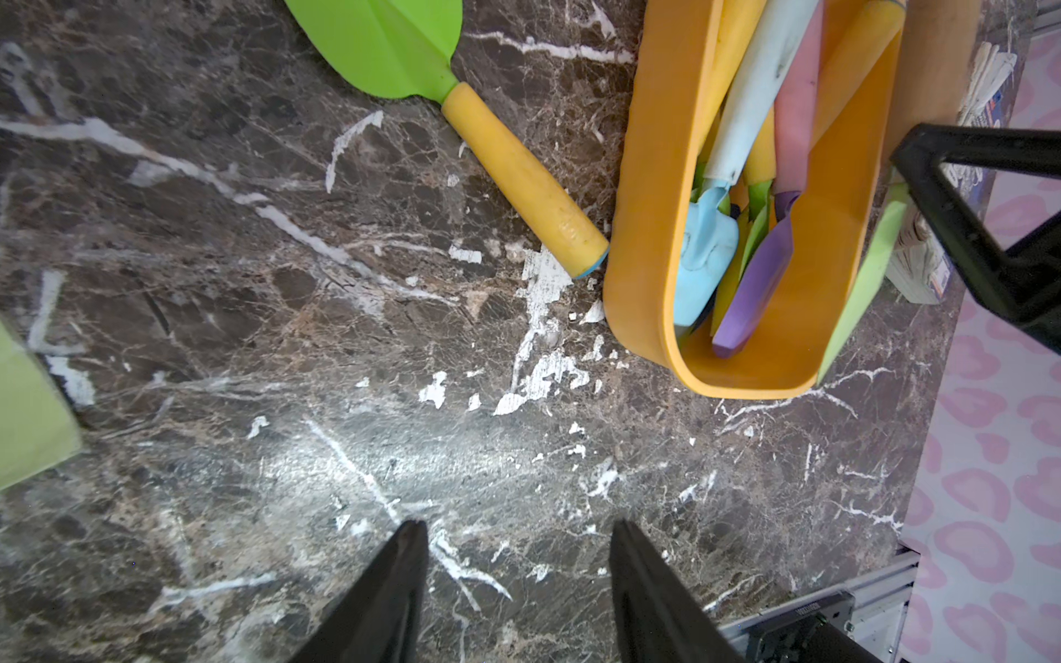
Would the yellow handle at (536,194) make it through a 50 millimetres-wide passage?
yep
